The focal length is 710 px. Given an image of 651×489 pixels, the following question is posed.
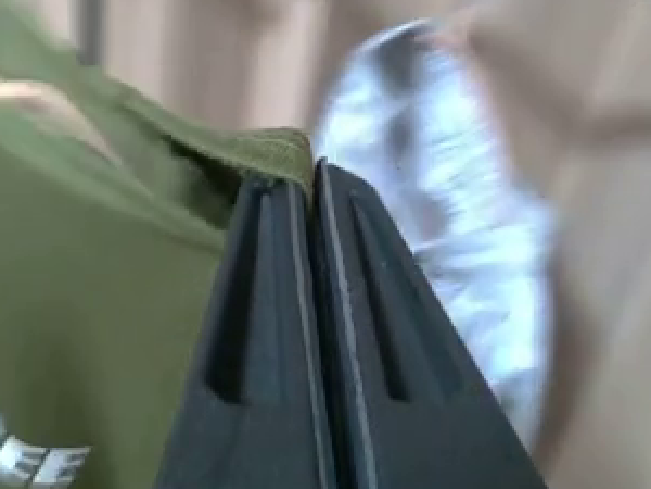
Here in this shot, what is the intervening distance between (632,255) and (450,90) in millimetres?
274

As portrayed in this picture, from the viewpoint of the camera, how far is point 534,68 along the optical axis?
2.047 feet

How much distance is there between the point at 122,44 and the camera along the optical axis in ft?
2.777

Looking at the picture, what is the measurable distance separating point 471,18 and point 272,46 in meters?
0.213

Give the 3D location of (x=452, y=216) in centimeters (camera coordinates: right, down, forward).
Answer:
(8.3, -1.9, 48.0)

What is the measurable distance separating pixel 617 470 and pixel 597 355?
0.155 metres

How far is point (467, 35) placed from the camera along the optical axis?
0.635 m

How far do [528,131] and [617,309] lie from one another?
8.05 inches

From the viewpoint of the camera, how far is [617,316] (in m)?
0.724

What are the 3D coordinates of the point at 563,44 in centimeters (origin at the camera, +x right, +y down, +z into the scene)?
(19.7, -16.8, 60.3)

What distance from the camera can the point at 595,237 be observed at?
68.6 centimetres

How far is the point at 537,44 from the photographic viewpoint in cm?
61.4

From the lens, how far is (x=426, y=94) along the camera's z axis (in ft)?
1.747

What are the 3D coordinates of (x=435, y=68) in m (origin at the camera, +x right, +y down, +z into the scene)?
(0.082, -0.134, 0.540)

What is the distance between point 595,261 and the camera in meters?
0.701

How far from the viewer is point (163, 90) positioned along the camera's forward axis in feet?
2.844
